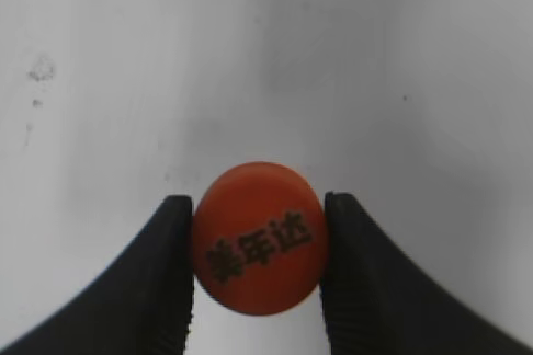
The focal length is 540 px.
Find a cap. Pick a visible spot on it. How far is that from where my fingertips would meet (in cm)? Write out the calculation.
Where the fingertips would meet: pixel (260, 238), depth ~ 12.1 cm
Cap: pixel (258, 254), depth ~ 10.6 cm
Forward = object depth - fingertip depth = 10.6 - 12.1 = -1.5 cm
Right of the fingertips ~ 0.0 cm
Down from the fingertips ~ 0.0 cm
Distance = sqrt(forward**2 + right**2 + down**2) = sqrt((-1.5)**2 + 0.0**2 + 0.0**2) = 1.5 cm
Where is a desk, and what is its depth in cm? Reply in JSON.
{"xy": [78, 13], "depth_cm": 16.0}
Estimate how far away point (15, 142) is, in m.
0.16
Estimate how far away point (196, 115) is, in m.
0.16
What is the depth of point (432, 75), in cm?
16.1
